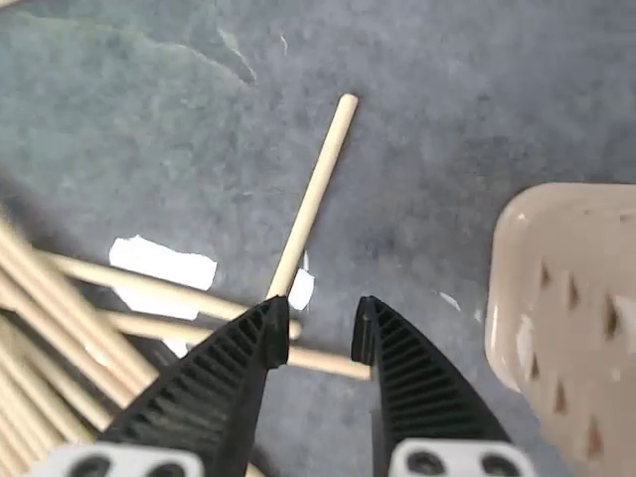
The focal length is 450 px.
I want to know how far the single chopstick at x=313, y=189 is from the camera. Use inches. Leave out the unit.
6.3
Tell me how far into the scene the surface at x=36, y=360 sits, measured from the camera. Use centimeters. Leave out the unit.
17.4
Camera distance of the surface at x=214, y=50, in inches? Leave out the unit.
6.1
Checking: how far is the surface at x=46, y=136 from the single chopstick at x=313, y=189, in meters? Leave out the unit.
0.100
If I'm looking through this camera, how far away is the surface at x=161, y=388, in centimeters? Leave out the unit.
9.3
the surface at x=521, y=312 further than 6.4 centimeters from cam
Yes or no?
yes
